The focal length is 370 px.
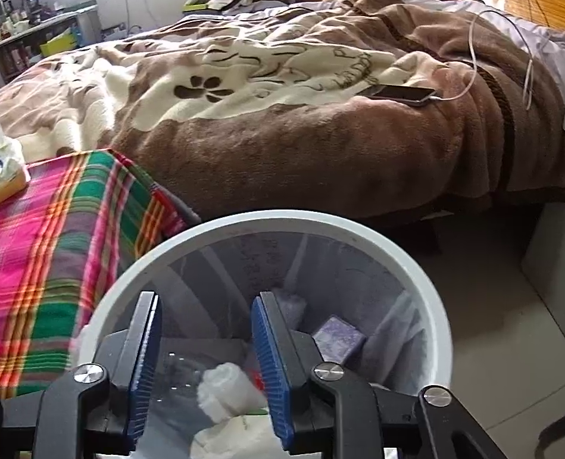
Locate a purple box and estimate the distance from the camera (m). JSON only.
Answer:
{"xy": [339, 336], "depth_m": 0.286}

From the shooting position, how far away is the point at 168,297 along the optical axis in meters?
0.292

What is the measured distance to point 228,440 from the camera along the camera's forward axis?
0.702ft

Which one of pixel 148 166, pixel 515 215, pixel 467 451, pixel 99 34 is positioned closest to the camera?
pixel 467 451

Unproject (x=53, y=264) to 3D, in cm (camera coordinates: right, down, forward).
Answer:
(-19.8, 3.3, 27.5)

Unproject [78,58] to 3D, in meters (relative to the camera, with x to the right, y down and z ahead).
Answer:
(-0.808, -0.711, 1.216)

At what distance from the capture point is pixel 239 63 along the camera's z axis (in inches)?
29.66

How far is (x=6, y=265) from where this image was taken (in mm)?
277

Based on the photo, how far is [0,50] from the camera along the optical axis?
170.5cm

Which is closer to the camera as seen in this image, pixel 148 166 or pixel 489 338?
pixel 148 166

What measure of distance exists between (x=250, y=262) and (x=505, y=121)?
0.593m

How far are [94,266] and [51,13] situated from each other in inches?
100.60

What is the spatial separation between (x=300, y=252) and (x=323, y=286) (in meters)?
0.036

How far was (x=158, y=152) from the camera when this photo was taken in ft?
1.827

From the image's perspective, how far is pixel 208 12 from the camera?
195.0cm

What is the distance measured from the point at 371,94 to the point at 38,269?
61.8cm

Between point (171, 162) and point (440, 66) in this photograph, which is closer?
point (171, 162)

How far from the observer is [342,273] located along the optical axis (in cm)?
30.3
